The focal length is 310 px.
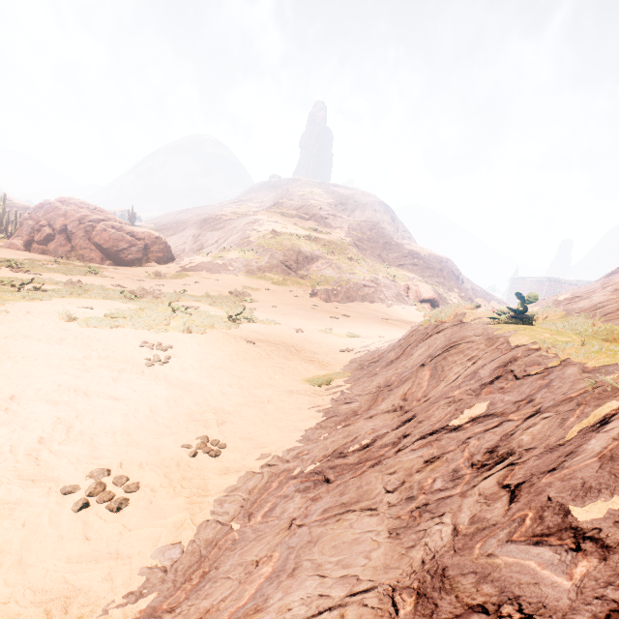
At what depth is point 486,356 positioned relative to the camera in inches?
142

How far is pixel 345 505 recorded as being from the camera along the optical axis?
7.24 ft

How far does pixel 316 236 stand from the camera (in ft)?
137

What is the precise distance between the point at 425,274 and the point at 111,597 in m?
55.4

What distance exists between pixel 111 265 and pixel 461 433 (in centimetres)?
2843

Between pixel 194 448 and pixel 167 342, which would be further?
pixel 167 342

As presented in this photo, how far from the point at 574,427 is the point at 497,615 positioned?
1.05 m

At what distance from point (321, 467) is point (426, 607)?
2035 mm

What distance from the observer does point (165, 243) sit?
27531 mm

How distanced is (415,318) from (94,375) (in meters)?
27.2

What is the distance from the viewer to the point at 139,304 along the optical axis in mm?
12664

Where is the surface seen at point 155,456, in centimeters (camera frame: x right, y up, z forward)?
(-196, -187, 393)

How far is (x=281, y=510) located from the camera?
2.66 m

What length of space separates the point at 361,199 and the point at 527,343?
244 ft

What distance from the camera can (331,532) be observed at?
196 cm

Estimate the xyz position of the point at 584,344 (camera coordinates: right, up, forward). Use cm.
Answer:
(255, -33, 287)

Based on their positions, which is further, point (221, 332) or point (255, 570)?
point (221, 332)

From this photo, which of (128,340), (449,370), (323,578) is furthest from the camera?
(128,340)

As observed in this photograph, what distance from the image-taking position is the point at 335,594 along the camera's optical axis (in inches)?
55.5

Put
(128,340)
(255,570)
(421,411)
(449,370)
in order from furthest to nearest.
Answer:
1. (128,340)
2. (449,370)
3. (421,411)
4. (255,570)

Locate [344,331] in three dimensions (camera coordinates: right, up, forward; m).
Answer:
(1.77, -1.09, 15.55)

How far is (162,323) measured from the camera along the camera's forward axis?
10422mm

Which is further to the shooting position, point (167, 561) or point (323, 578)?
point (167, 561)
